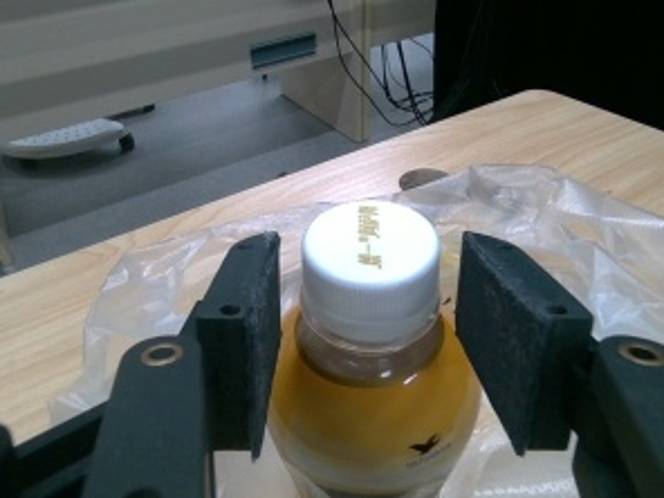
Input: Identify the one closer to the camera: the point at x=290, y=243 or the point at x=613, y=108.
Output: The point at x=290, y=243.
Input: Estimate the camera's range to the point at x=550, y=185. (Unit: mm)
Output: 267 mm.
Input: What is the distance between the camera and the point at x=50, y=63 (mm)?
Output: 1110 mm.
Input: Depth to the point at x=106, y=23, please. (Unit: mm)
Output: 1125 mm.
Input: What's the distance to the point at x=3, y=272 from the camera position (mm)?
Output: 1255 mm.
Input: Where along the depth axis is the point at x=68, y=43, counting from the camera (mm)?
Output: 1106 mm.
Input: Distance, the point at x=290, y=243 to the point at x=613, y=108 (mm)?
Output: 1347 mm.
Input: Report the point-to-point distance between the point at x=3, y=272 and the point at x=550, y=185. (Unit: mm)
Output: 1400 mm.
